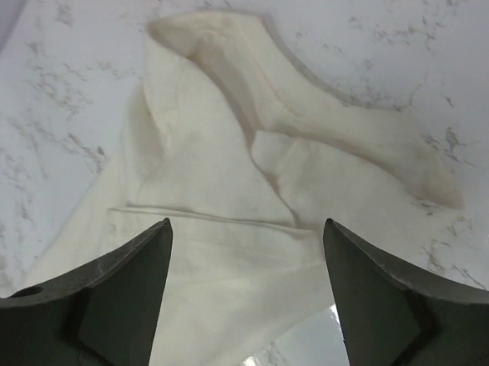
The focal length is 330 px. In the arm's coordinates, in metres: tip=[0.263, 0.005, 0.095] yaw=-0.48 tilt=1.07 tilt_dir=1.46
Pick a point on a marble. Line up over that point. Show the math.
Marble: at (425, 49)
Spot straight below the gripper: (318, 223)
Error right in the picture ~ 0.073 m
Error up in the picture ~ 0.103 m
Picture right, in the arm's axes = (cos(yaw), sin(yaw)) = (cos(-0.48), sin(-0.48)) = (0.887, -0.462)
Picture up, in the arm's axes = (-sin(yaw), cos(yaw)) = (0.462, 0.887)
Move = error right * picture right + error up * picture up = 0.073 * (0.887, -0.462) + 0.103 * (0.462, 0.887) = (0.112, 0.058) m
Target = tip + move = (0.263, 0.005) + (0.112, 0.058) = (0.375, 0.063) m
Length of the move = sqrt(0.112**2 + 0.058**2) = 0.126 m
Lined up already (within 0.02 m)? 0.126 >= 0.02, so no
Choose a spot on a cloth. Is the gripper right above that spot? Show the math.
Cloth: at (231, 152)
Spot straight below the gripper: (318, 223)
Error right in the picture ~ -0.071 m
Error up in the picture ~ 0.056 m
Picture right, in the arm's axes = (cos(yaw), sin(yaw)) = (cos(-0.48), sin(-0.48)) = (0.887, -0.462)
Picture up, in the arm's axes = (-sin(yaw), cos(yaw)) = (0.462, 0.887)
Move = error right * picture right + error up * picture up = -0.071 * (0.887, -0.462) + 0.056 * (0.462, 0.887) = (-0.037, 0.082) m
Target = tip + move = (0.263, 0.005) + (-0.037, 0.082) = (0.226, 0.087) m
Length of the move = sqrt((-0.037)**2 + 0.082**2) = 0.090 m
Lined up (within 0.02 m)? 0.090 >= 0.02, so no
